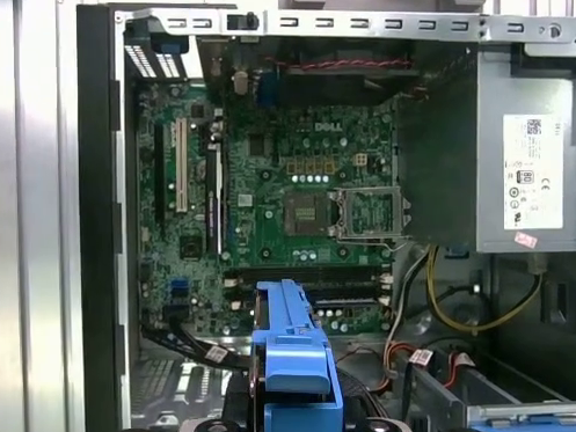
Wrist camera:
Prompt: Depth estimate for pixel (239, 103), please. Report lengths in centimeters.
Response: 44.1

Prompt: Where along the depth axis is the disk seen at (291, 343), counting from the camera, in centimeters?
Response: 14.1

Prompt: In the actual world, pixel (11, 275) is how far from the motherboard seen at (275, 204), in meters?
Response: 0.269

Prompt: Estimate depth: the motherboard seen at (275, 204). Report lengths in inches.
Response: 17.6

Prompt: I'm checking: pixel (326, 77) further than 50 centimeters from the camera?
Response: no

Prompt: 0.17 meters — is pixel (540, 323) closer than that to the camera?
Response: no

